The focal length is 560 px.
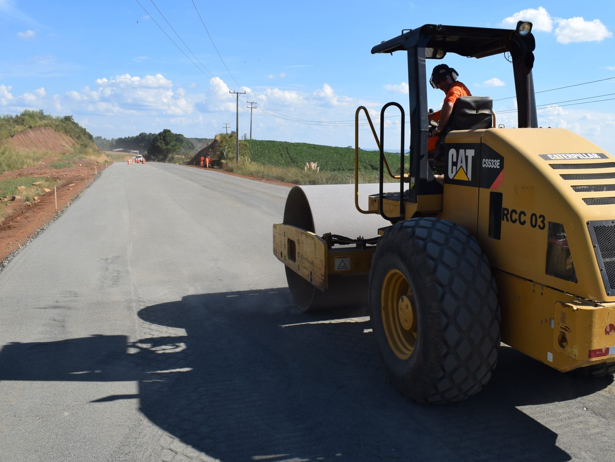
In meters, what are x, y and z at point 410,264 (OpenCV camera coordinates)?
(0.71, 0.23, 3.79)

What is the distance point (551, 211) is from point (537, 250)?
26 centimetres

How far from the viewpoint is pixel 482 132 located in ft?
12.5

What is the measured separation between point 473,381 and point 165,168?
47.5m

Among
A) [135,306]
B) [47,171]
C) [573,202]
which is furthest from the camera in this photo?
[47,171]

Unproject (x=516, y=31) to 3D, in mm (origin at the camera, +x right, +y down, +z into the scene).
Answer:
(1723, -1646, 4496)

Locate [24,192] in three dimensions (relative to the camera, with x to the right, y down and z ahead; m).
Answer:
(-11.19, -1.55, 22.94)

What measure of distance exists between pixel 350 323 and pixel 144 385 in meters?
2.35

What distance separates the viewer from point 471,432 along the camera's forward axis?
363 centimetres

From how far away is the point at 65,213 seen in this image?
16.5 metres

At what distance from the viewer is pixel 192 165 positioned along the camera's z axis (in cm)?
7413

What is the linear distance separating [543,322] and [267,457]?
1867mm

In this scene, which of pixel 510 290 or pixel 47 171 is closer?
pixel 510 290

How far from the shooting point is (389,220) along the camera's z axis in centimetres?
541

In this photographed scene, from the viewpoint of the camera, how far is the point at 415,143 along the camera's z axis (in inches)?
174

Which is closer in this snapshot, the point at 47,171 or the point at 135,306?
the point at 135,306

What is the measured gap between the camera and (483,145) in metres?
3.82

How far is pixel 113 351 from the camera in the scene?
5.45 metres

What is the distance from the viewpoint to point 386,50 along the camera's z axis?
4.91 metres

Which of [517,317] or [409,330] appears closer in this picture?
[517,317]

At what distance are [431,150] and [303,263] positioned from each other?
6.72 feet

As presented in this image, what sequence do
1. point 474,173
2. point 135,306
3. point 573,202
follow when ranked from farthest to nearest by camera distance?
point 135,306
point 474,173
point 573,202

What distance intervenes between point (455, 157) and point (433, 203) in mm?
458
